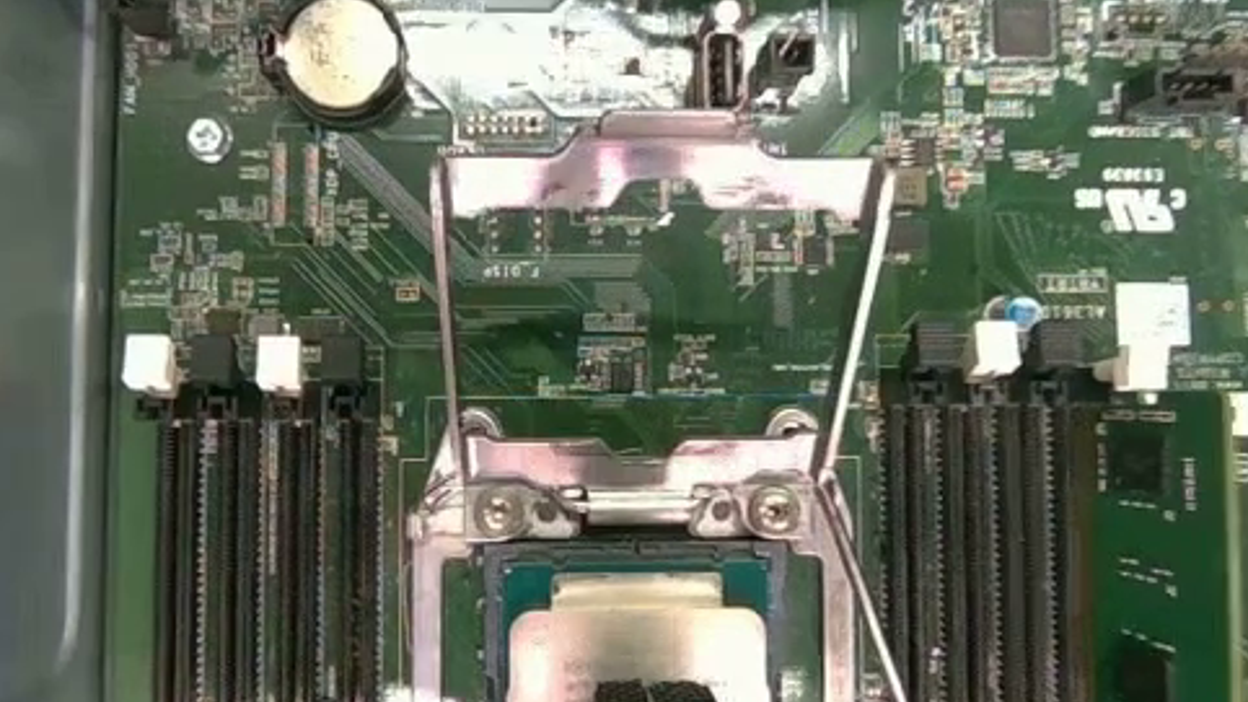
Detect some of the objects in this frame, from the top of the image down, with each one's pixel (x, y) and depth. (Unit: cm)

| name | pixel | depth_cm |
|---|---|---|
| silver screw | [208, 141] | 17.9 |
| silver screw | [772, 511] | 17.4 |

